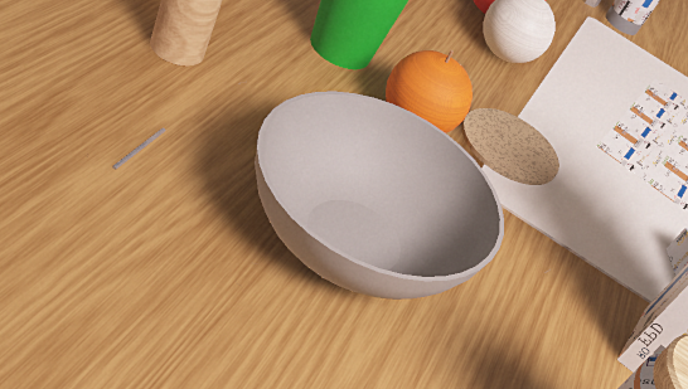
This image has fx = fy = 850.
Is it more than 0.3 m from the camera to the point at column 353, row 212?
Yes

Depth reading at the point at column 635, row 112?
I'd estimate 0.823 m.

How much more depth does the bowl at pixel column 374, row 195 have than the point at column 339, row 325?
Something like 0.086 m.

Is it the point at column 411, row 64 or the point at column 367, row 247 that's farther from the camera?
That would be the point at column 411, row 64.

Quick check: how far is the point at column 635, row 112 from the point at column 367, row 247?
0.413 m or so.

